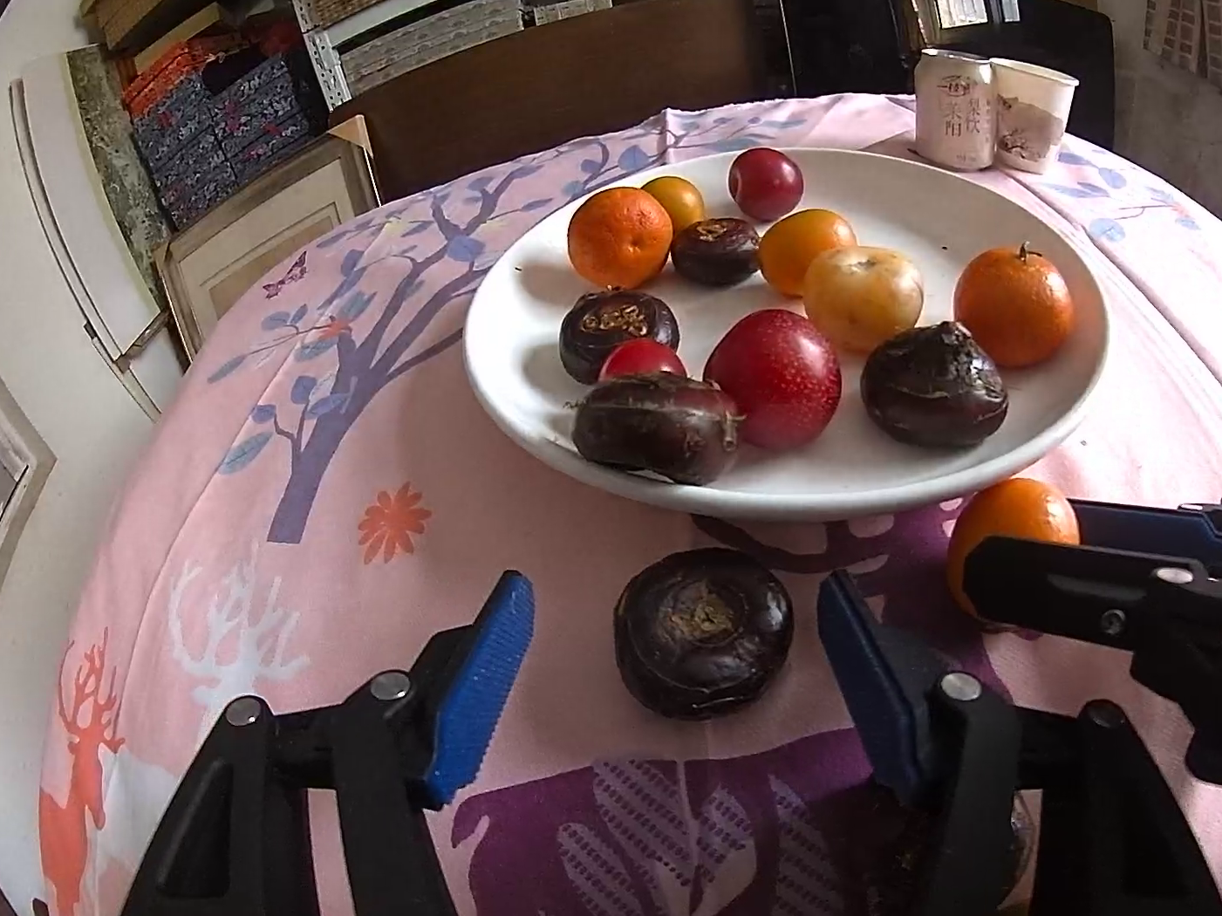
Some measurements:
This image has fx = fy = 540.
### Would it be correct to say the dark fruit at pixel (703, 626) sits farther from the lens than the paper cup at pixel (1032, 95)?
no

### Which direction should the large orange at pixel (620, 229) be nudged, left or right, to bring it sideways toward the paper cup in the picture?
right

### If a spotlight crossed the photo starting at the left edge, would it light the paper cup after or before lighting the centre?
after

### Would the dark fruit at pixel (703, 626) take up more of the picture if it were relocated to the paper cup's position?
no

